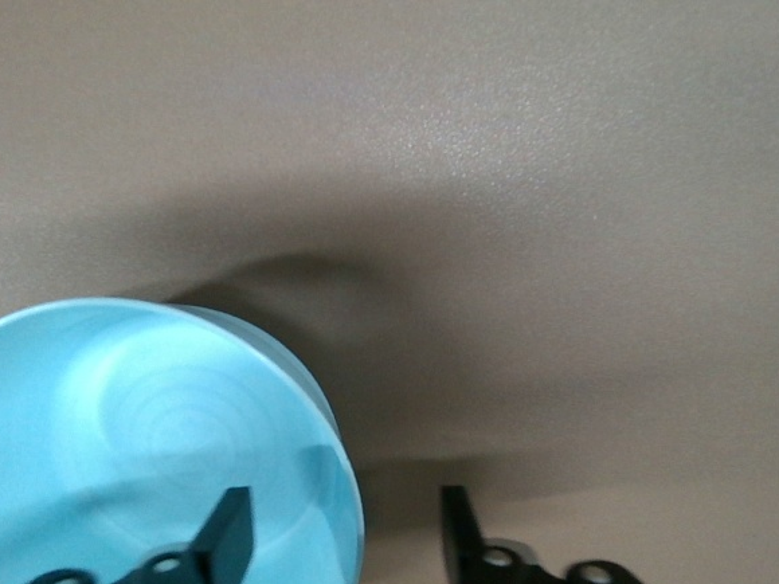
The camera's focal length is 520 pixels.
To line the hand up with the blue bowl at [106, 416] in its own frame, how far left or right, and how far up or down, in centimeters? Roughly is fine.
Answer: left by 8 cm, up by 3 cm
